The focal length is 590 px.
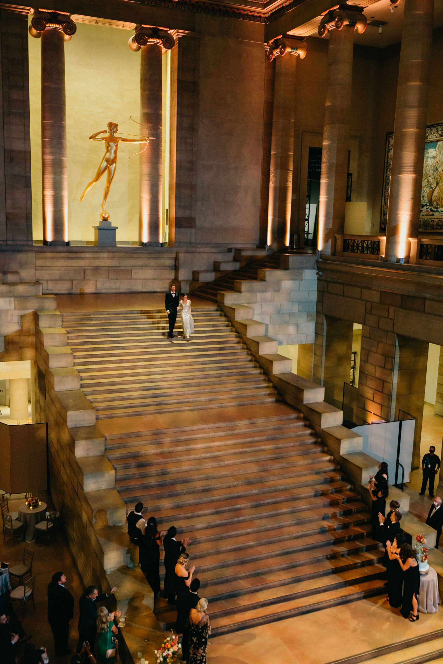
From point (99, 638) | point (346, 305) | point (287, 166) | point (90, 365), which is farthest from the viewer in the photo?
point (287, 166)

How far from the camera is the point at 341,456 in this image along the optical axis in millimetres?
12242

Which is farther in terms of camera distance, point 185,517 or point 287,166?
point 287,166

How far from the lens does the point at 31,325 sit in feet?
52.6

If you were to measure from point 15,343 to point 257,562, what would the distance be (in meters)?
9.37

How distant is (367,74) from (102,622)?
23048mm

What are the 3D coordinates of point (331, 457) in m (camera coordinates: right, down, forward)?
(2.32, 2.66, 12.48)

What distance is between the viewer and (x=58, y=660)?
28.0 feet

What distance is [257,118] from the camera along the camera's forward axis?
73.7 feet

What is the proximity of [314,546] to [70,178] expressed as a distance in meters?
18.3

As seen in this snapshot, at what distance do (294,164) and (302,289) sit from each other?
685cm

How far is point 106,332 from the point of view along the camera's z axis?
15.5 metres

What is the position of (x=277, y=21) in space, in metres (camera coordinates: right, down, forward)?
(2.01, -11.21, 21.31)

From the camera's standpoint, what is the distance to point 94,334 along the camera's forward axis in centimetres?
1527

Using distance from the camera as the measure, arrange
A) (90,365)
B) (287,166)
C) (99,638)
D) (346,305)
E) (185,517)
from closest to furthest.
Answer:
(99,638) → (185,517) → (90,365) → (346,305) → (287,166)

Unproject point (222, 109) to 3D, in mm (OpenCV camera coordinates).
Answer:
(48, -8200, 21750)

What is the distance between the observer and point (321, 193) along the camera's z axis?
62.8 feet

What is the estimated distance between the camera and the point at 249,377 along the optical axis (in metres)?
14.9

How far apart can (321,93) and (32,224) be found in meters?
12.3

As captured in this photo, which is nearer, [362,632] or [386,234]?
[362,632]

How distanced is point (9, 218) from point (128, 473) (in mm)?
11605

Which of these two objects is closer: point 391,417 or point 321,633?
point 321,633

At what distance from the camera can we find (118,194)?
2469 centimetres
